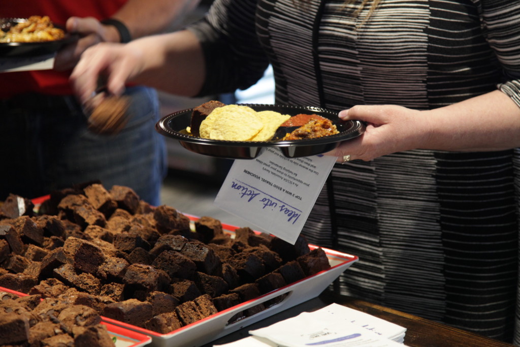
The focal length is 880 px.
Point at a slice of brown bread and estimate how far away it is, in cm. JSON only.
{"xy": [202, 115], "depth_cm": 110.4}
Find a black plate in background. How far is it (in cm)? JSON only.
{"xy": [254, 147], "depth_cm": 100.7}
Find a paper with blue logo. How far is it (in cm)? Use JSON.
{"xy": [275, 191], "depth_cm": 111.5}
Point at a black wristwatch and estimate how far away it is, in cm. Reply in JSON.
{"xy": [119, 28], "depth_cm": 161.6}
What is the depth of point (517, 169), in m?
1.257
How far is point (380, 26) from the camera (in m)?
1.233
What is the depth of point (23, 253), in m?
1.211
